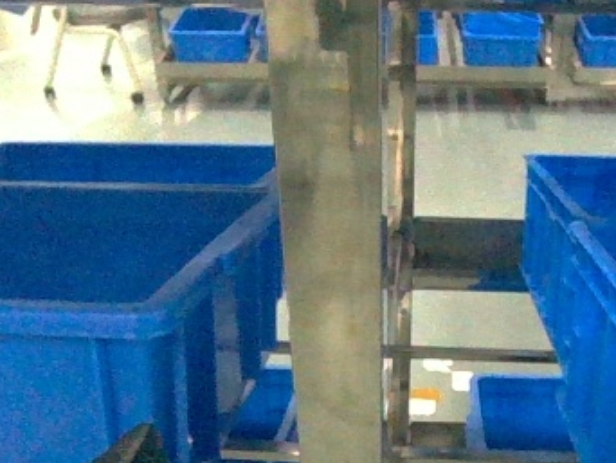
How far away does pixel (316, 209) sit from the point where this was shot?
10.5 inches

Pixel (366, 118) is how far from the camera?
9.8 inches

How far back is pixel (215, 381) relative to pixel (364, 348), as seen by the camera?
10.2 inches

Which of these two is further from the camera: pixel (607, 454), pixel (564, 368)?
Pixel (564, 368)

What's the depth of pixel (588, 335) in this frame?
21.4 inches

Give me the direct distance from pixel (215, 381) to pixel (316, 209).
12.4 inches

